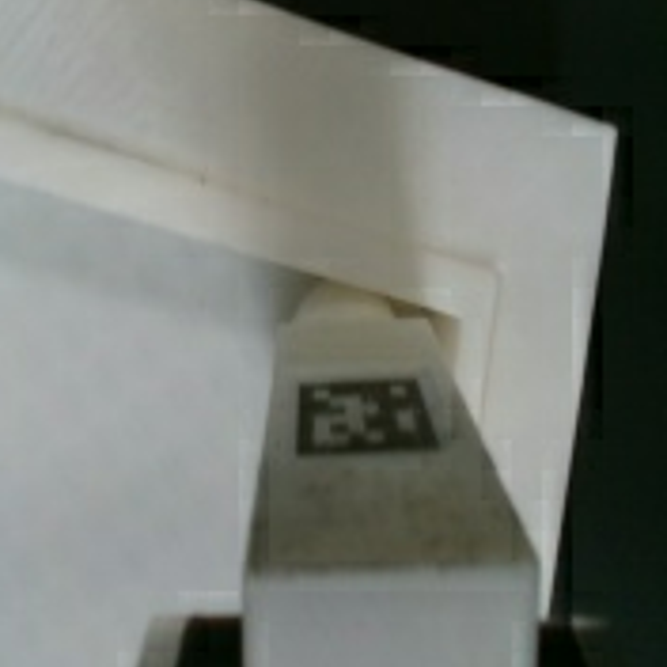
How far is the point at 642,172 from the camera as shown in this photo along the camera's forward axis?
0.15m

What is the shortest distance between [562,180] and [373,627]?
0.274ft

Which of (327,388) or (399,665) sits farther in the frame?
(327,388)

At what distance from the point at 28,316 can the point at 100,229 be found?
0.02 m

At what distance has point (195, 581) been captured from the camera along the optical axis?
0.505 ft

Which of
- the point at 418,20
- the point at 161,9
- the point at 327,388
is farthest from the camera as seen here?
the point at 418,20

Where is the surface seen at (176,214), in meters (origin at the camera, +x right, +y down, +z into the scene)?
(-0.031, -0.013, 0.118)

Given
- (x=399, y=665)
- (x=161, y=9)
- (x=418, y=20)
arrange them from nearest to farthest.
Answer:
(x=399, y=665) → (x=161, y=9) → (x=418, y=20)

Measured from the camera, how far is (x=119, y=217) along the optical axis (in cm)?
14.1

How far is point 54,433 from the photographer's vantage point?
147 millimetres

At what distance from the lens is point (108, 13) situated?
113mm

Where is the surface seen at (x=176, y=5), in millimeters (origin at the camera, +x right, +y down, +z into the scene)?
(-30, -35, 113)

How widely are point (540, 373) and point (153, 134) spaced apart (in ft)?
0.27

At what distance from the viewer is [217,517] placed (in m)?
0.15

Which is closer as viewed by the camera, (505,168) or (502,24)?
(505,168)

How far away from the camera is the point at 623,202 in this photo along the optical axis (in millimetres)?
151

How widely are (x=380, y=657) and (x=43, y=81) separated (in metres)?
0.09

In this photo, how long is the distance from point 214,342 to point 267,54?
0.155 ft

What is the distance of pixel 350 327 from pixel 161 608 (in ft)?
0.23

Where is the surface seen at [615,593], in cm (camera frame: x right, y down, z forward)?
(7.7, 4.0, 16.4)

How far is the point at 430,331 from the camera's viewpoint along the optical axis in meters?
0.12

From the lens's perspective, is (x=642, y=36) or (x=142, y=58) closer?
(x=142, y=58)

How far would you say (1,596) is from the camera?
151 mm
